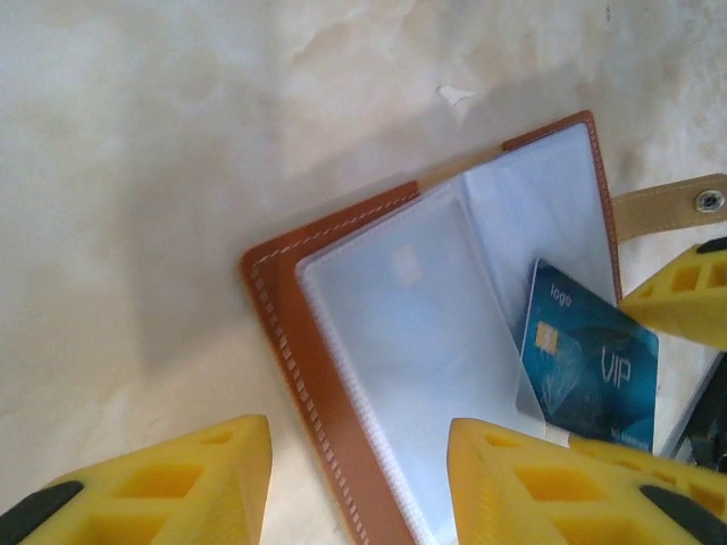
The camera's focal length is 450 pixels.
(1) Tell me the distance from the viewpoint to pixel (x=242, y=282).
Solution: 10.5 cm.
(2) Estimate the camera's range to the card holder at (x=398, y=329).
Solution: 12.4 cm.
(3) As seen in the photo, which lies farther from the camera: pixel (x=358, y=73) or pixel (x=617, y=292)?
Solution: Pixel (x=617, y=292).
